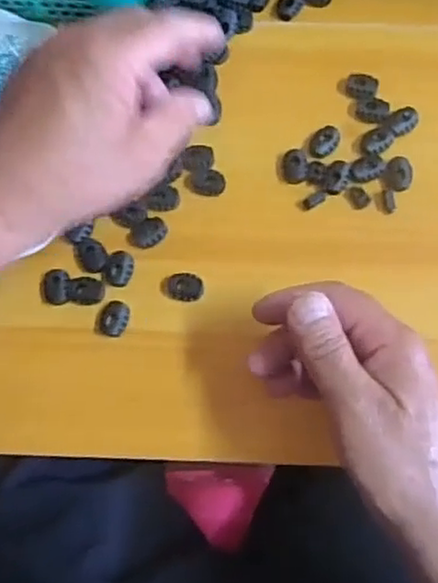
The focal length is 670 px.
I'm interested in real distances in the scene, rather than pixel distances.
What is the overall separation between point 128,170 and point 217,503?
1.181 ft

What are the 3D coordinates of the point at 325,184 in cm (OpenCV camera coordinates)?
(7.0, -7.0, 42.8)

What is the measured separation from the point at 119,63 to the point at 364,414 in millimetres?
190

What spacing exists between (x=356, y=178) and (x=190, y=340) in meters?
0.148

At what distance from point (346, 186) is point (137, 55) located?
178 millimetres

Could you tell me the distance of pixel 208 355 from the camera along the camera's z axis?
1.370ft

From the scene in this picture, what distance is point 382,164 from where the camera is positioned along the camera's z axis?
0.424m

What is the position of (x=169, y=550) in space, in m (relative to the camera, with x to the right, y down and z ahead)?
(-0.034, 0.186, 0.513)

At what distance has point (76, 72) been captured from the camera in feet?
0.954

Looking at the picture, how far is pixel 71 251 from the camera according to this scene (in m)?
0.442

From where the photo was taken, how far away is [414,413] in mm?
298

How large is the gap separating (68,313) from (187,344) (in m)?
0.078

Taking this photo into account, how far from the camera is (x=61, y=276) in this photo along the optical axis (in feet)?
1.421

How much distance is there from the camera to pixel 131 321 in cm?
42.4

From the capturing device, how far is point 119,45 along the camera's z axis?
0.965 ft

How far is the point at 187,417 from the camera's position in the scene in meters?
0.413

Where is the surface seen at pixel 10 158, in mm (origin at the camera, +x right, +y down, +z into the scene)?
(-89, -59, 294)

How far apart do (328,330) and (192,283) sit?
12.7cm
